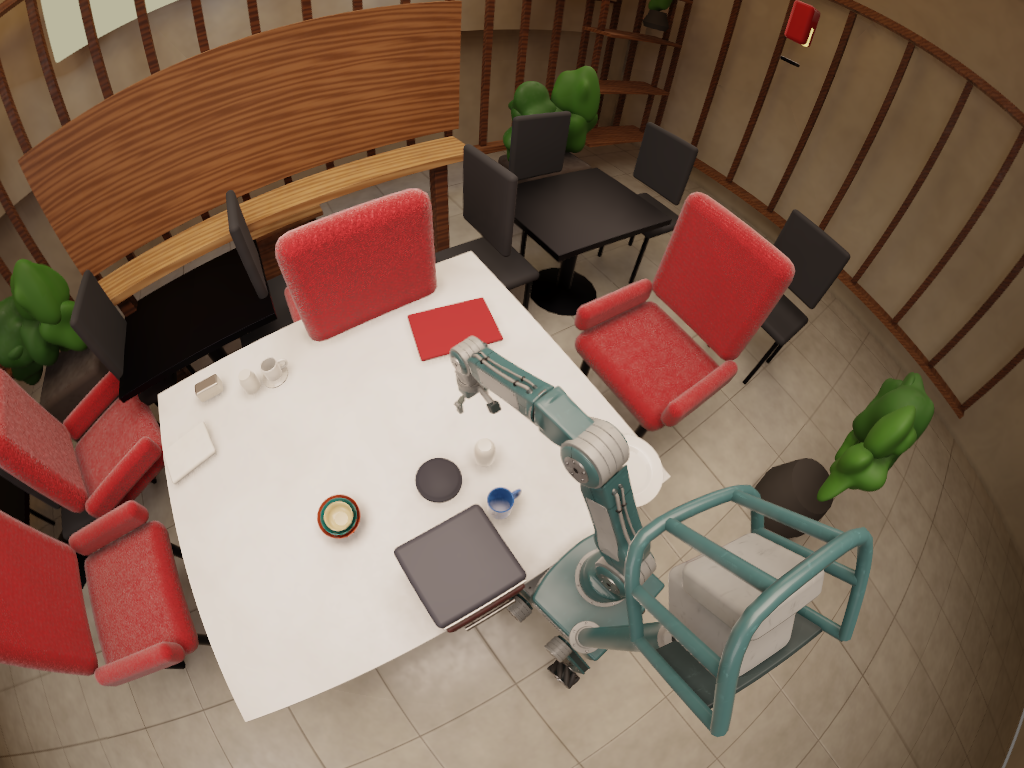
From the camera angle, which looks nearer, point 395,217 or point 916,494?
point 395,217

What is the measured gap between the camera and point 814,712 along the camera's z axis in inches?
50.69

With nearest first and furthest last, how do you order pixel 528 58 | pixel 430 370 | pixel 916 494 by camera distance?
pixel 430 370 < pixel 916 494 < pixel 528 58

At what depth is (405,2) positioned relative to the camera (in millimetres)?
1882

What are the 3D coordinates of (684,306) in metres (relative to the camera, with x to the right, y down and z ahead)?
(0.815, -0.366, 1.808)

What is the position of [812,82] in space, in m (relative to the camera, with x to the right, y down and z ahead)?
(2.748, -2.757, 2.320)

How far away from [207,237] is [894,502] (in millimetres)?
4696

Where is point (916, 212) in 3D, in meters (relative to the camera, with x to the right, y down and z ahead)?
(3.497, -1.483, 2.096)

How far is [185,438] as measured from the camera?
117.3 cm

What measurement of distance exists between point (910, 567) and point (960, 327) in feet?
7.176

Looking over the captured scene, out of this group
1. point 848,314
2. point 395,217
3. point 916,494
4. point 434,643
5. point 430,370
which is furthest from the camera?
point 848,314

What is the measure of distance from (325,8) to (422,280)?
2.511 meters

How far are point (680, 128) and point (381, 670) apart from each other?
5.501m

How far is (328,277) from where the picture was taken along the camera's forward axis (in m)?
1.287

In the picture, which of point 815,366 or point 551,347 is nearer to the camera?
point 551,347

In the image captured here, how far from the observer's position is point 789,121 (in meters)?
2.760

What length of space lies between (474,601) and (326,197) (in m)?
2.002

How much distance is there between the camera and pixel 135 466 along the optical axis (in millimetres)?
1217

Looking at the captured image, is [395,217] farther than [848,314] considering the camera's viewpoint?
No

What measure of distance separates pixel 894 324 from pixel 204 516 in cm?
484.8

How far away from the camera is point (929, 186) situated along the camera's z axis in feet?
6.140

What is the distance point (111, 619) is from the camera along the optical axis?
0.906 m

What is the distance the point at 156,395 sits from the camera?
1543 mm
